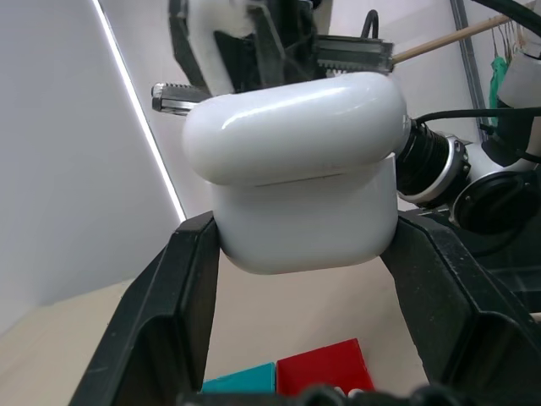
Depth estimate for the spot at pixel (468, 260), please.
I'd estimate 6.5 cm.
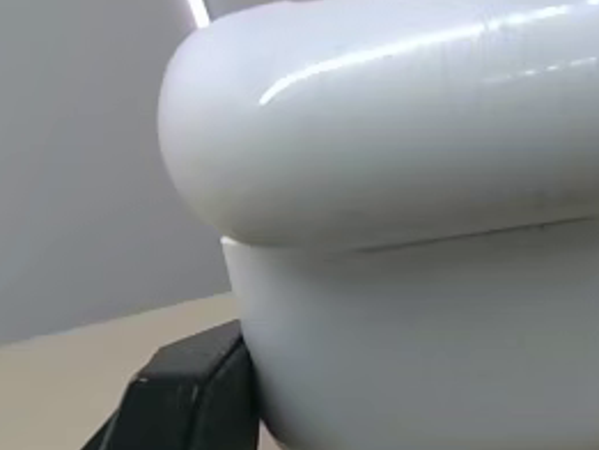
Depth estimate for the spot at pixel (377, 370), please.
I'd estimate 8.6 cm.
